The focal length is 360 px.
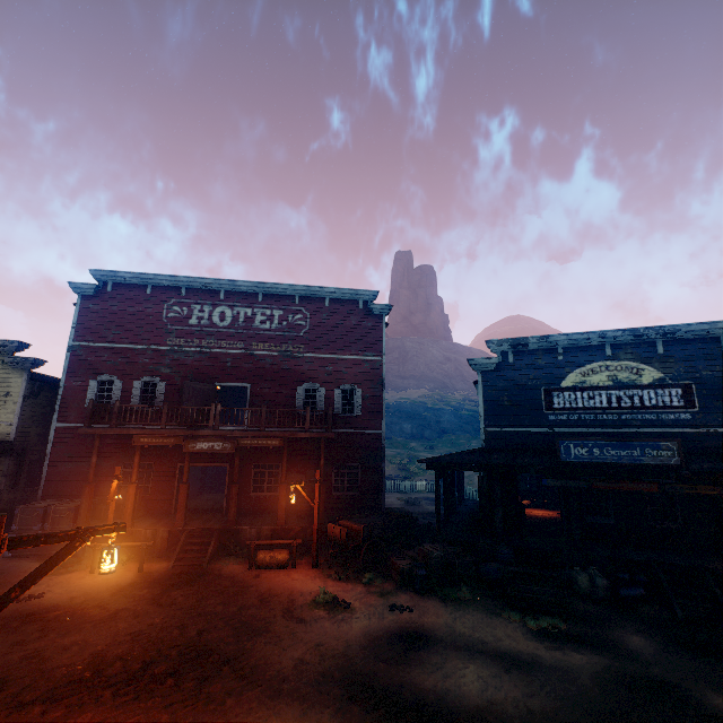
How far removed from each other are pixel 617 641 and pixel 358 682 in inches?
248

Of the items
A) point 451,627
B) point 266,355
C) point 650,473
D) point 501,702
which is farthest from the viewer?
point 266,355

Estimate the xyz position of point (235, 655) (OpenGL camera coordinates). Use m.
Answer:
(-2.66, -6.22, -7.64)

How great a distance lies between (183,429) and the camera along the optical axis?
14898 millimetres

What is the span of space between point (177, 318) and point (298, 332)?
6327mm

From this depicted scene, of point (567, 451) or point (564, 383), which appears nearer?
point (567, 451)

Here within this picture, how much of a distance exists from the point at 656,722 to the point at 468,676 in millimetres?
3014

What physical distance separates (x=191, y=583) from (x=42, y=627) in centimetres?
365

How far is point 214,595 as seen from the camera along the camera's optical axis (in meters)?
10.6

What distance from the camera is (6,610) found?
947 centimetres

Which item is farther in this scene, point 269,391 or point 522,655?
point 269,391

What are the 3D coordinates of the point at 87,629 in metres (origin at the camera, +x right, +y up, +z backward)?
(-6.50, -6.37, -8.58)

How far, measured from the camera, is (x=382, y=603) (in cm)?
1021

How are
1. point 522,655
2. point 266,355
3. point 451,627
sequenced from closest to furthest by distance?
1. point 522,655
2. point 451,627
3. point 266,355

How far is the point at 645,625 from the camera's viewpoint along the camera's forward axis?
924cm

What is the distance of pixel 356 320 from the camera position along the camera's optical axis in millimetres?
20484

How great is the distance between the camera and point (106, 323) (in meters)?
18.5

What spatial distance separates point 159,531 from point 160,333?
31.6 feet

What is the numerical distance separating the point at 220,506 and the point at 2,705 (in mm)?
13187

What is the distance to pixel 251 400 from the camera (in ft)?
61.4

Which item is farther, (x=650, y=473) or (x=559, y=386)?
(x=559, y=386)

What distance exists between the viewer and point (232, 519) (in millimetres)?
14898

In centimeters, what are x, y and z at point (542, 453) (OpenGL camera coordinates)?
(703, -357, -1402)
